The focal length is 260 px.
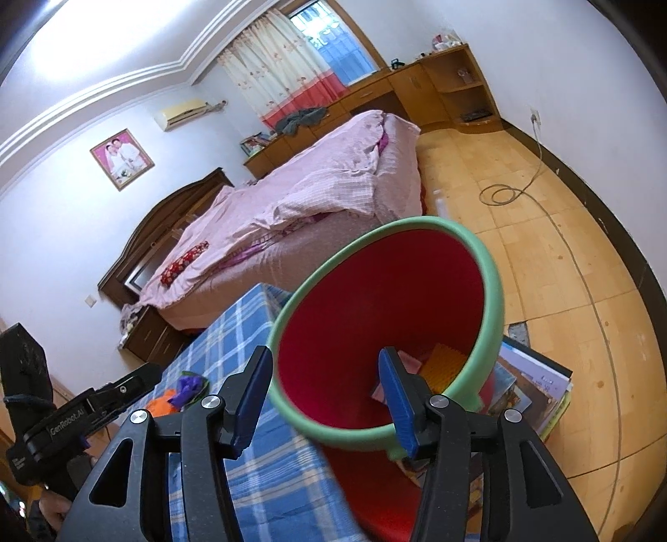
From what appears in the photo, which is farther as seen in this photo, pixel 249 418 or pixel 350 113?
pixel 350 113

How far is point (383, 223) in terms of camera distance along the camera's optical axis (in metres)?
0.73

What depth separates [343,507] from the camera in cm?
13.7

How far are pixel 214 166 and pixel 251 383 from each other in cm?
350.2

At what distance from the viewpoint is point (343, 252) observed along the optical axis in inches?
12.98

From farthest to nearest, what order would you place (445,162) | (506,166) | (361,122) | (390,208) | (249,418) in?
(445,162) → (361,122) → (506,166) → (390,208) → (249,418)

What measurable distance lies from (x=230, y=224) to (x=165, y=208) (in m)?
1.29

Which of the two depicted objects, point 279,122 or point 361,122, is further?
point 279,122

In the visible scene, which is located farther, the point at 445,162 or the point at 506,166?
the point at 445,162

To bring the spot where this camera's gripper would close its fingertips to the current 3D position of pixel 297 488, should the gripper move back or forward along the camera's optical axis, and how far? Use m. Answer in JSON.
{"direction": "forward", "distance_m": 0.033}

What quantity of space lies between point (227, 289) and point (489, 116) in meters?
2.40

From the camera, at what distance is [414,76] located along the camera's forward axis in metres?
1.83

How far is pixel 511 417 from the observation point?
0.06 meters

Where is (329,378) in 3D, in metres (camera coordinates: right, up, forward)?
(0.002, -0.125, 0.332)

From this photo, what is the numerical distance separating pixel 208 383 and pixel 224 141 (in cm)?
374.5

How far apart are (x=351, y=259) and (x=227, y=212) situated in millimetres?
2168

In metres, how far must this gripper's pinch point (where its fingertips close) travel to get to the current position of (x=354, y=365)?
0.26

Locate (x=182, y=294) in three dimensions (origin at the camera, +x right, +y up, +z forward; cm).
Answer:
(-88.8, -5.4, 139.8)

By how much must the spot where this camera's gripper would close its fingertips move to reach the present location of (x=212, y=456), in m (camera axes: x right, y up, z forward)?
(-0.031, -0.008, -0.077)

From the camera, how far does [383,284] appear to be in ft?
1.12

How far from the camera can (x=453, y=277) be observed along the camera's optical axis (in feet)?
0.89

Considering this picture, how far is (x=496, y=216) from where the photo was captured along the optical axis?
993 mm

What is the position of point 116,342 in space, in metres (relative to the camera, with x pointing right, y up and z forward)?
(-1.805, -0.487, 1.607)

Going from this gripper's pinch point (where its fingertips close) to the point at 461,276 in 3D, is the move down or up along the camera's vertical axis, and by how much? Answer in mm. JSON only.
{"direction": "up", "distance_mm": 46}

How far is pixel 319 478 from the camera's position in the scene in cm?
16.0

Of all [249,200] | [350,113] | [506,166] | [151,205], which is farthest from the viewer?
[350,113]

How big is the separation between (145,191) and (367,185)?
2.51 m
